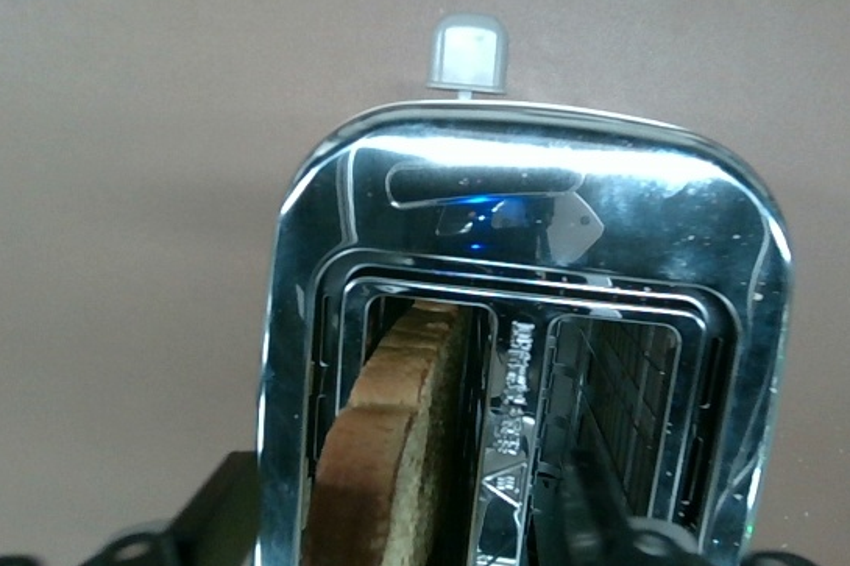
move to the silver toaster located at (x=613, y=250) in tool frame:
Right by 5 centimeters, then up by 6 centimeters, then forward by 1 centimeter
